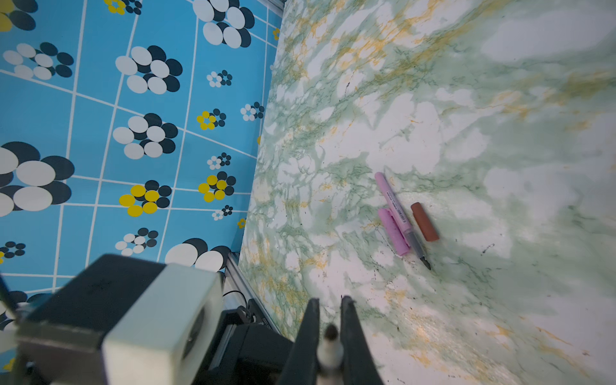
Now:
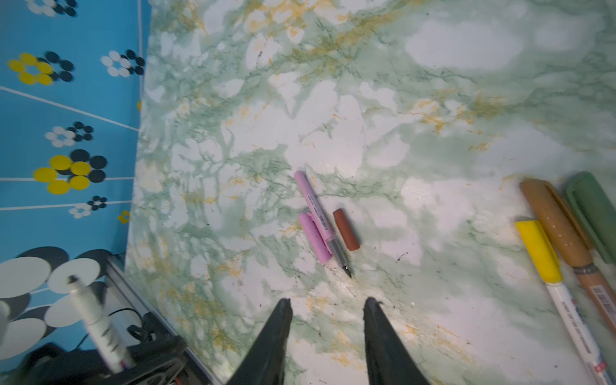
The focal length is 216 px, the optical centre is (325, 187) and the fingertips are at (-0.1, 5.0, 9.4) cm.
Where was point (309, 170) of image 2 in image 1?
[388, 171]
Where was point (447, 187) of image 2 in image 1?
[539, 172]
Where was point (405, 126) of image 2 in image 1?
[484, 119]
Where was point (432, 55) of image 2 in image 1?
[510, 50]
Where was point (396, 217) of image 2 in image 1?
[478, 207]
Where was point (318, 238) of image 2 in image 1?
[396, 231]
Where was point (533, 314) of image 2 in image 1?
out of view
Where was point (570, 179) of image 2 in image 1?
out of view
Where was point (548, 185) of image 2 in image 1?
out of view
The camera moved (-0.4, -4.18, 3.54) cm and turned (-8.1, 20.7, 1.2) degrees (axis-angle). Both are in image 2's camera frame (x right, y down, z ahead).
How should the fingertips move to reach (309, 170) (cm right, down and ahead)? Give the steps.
In image 1: (388, 171)
Lens distortion: small
Without the rotation = (388, 171) rotated by (8.1, -20.7, -1.2) degrees = (308, 140)
Parallax in y = 140 - 170 = -30 px
Pixels from centre = 140 - 187 = -47 px
Depth = (focal length * move down - pixels from centre * move ahead) / parallax = (216 * (-4.18) - (-47) * 3.54) / (-30) = (-902.88 - (-166.38)) / (-30) = -736.5 / (-30) = 24.6 cm
Right of the camera ≈ -1.9 cm
Down from the camera ≈ -1.8 cm
From the fingertips = (right, down, depth) - fingertips = (-1.9, -1.8, 24.6) - (-0.1, 5.0, 9.4) = (-1.8, -6.8, 15.2) cm
Between the fingers? no
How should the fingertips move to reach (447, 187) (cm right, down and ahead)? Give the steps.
In image 1: (539, 172)
Lens distortion: small
Without the rotation = (539, 172) rotated by (8.1, -20.7, -1.2) degrees = (423, 145)
Parallax in y = 145 - 187 = -42 px
Pixels from centre = 145 - 187 = -42 px
Depth = (focal length * move down - pixels from centre * move ahead) / parallax = (216 * (-4.18) - (-42) * 3.54) / (-42) = (-902.88 - (-148.68)) / (-42) = -754.2 / (-42) = 18.0 cm
Right of the camera = (x - centre x) * depth / focal length = (447 - 325) * 18.0 / 216 = 10.2 cm
Down from the camera = (y - centre y) * depth / focal length = (187 - 187) * 18.0 / 216 = 0.0 cm
From the fingertips = (right, down, depth) - fingertips = (10.2, 0.0, 18.0) - (-0.1, 5.0, 9.4) = (10.3, -5.0, 8.6) cm
Between the fingers? no
